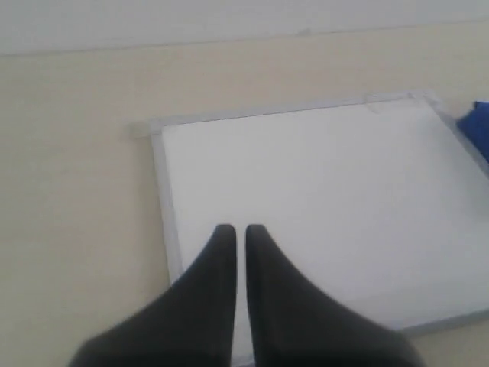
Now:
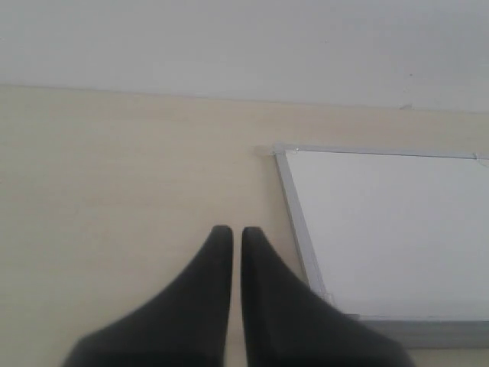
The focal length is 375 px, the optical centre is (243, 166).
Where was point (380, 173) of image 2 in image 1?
[264, 143]
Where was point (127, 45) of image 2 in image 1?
out of view
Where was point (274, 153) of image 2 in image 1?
[149, 133]
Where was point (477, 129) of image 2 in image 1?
[377, 58]
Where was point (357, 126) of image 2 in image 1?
[250, 74]
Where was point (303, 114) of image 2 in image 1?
[190, 63]
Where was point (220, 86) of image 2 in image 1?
[84, 37]
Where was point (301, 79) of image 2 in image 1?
[182, 19]
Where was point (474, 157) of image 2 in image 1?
[365, 101]
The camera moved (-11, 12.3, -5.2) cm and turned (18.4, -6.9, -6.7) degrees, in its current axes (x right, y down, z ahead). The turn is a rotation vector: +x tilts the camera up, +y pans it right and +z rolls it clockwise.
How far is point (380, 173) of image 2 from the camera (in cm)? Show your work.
Same point in image 1: (264, 143)
Lens distortion: small
Without the rotation = (264, 143) rotated by (-18.4, 6.9, 6.7) degrees = (307, 272)
Parallax in y = 272 - 173 = 99 px
Pixels from centre = 272 - 166 = 106 px
Depth = (focal length * move down - pixels from centre * move ahead) / parallax = (375 * 12.3 - 106 * (-5.2)) / 99 = (4612.5 - (-551.2)) / 99 = 5163.7 / 99 = 52.2 cm
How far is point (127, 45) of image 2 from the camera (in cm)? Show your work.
Same point in image 1: out of view, so can't triangulate
Depth ~ 61.7 cm
